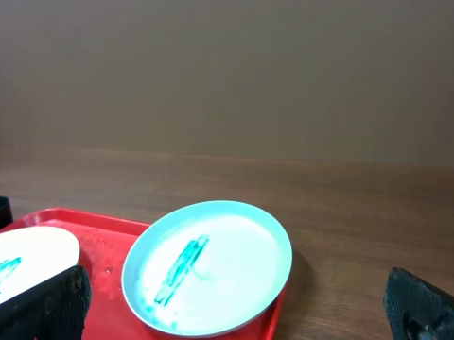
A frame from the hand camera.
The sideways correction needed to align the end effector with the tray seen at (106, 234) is 18.7 centimeters to the left.
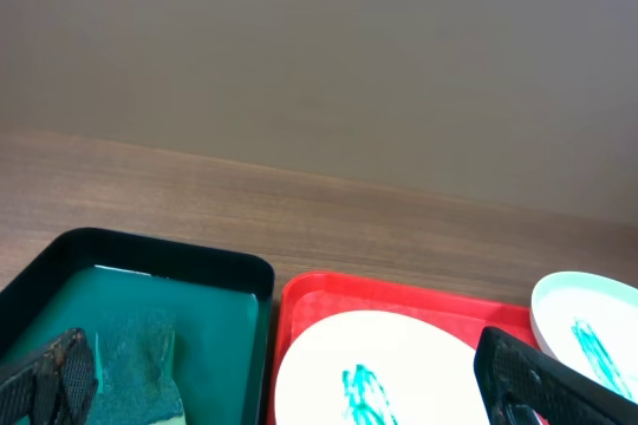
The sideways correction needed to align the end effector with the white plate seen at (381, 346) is 8.0 centimeters to the right.
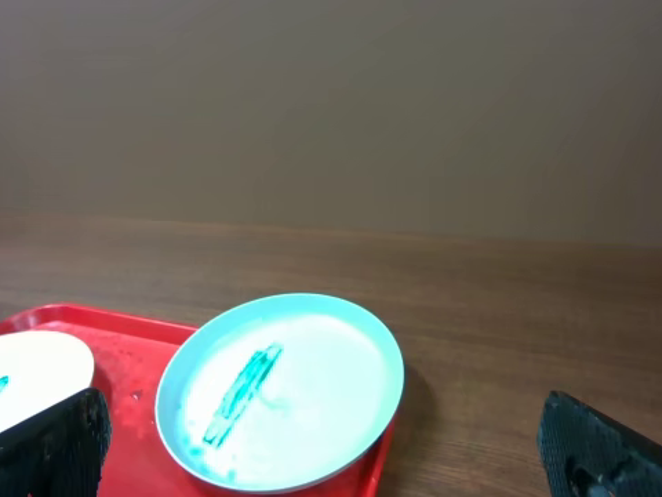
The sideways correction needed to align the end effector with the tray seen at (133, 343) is 18.7 centimeters to the left.
